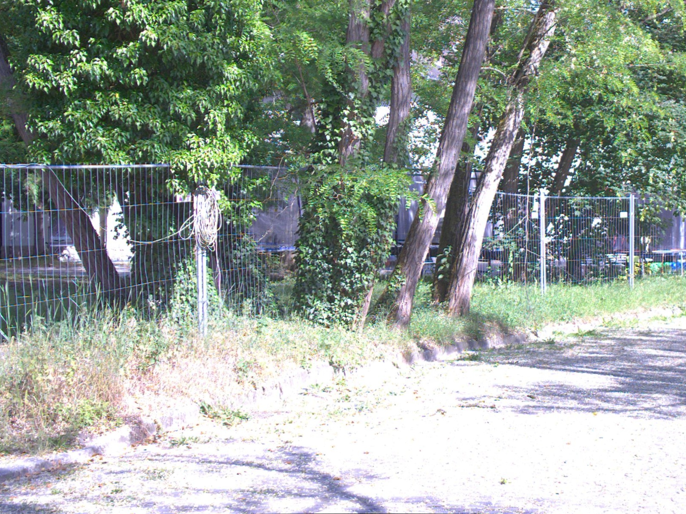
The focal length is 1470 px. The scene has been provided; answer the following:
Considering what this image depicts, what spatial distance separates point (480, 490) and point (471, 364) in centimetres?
781

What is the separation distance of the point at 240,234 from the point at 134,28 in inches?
146

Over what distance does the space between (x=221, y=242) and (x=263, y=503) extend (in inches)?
240

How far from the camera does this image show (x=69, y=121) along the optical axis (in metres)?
13.5

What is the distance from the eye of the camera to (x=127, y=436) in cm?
1079

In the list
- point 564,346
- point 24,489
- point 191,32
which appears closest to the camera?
point 24,489

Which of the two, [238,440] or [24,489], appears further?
[238,440]

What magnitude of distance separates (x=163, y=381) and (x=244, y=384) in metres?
0.86

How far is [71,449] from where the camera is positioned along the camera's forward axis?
10138 millimetres

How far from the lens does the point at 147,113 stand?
13.5 m

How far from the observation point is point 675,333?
20314mm

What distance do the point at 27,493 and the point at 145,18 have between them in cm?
531

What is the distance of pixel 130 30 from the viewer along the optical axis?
12950 millimetres

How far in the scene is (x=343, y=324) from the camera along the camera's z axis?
626 inches

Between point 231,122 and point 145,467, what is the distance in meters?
4.63

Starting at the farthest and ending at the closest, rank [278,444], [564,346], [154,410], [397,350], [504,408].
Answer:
[564,346]
[397,350]
[504,408]
[154,410]
[278,444]

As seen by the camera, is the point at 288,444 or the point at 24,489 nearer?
the point at 24,489

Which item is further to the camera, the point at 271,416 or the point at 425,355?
the point at 425,355

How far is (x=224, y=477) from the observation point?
9.09 meters

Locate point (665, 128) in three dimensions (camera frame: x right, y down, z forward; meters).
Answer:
(6.06, -2.40, 27.53)

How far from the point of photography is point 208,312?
13.9 meters

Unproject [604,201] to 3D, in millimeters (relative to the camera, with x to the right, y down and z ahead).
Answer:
(4993, -1062, 27953)

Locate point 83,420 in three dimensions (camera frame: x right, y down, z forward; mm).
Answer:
(-1872, 1177, 10649)
